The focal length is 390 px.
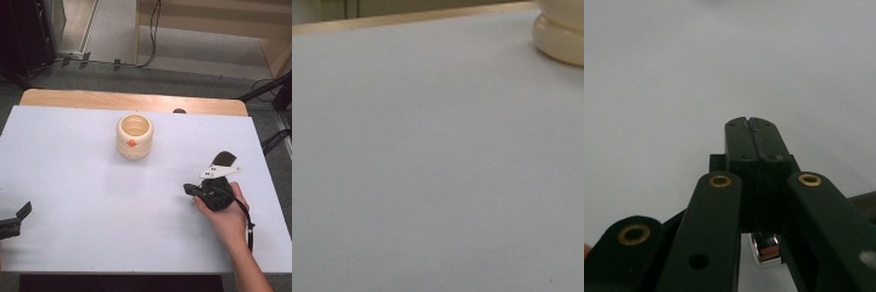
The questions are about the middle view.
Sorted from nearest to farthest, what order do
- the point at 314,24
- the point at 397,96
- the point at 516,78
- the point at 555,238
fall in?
1. the point at 555,238
2. the point at 397,96
3. the point at 516,78
4. the point at 314,24

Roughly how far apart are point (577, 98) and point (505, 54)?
0.098 metres

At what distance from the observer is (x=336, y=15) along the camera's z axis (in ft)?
5.075

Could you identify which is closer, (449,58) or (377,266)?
(377,266)

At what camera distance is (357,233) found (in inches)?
7.18

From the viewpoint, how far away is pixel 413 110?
28.0 cm

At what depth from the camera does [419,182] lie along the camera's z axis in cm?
21.5

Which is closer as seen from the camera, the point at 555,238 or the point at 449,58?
the point at 555,238

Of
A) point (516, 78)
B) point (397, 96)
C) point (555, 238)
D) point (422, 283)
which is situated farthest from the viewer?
point (516, 78)

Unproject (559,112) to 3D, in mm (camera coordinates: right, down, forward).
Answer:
(89, -25, 289)

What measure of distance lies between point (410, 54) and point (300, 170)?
0.619 feet

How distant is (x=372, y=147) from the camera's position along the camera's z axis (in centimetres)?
24.1

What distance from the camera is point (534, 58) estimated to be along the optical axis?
374 millimetres

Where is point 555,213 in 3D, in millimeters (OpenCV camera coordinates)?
(60, 34, 200)

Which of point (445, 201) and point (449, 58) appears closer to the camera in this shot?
point (445, 201)

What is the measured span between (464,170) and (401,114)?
0.240 ft

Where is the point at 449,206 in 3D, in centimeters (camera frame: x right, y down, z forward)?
(0.6, 3.1, 20.1)

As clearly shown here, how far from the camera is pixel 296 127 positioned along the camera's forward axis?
0.835ft

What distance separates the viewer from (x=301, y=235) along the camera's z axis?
179mm

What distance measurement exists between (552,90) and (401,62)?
0.445ft

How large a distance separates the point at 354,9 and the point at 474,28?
4.103 ft

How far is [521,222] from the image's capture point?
0.636ft

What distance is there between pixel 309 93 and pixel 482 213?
0.172m
